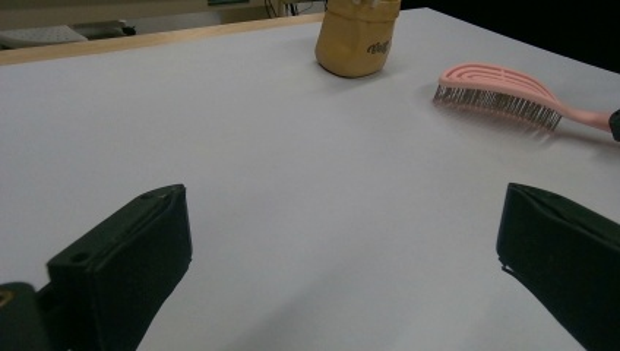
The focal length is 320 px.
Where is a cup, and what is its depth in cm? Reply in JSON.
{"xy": [358, 38], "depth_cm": 31.8}
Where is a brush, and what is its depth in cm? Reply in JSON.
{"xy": [499, 82], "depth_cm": 30.3}
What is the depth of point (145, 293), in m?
0.067
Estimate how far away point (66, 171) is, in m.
0.198
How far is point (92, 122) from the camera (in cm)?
23.8
